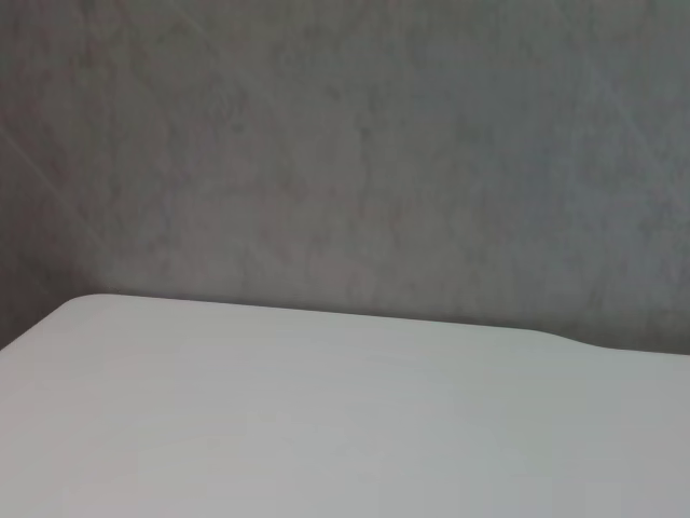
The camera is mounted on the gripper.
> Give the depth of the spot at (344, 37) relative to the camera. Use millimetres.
489 mm
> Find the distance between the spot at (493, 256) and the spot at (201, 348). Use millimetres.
246 mm
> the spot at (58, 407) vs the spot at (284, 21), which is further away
the spot at (284, 21)
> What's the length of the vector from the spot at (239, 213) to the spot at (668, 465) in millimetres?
354 mm
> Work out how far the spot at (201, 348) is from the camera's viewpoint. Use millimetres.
485 mm
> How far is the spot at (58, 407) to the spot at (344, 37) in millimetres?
321 mm
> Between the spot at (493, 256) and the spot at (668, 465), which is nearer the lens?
the spot at (668, 465)
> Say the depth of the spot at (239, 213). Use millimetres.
545 mm
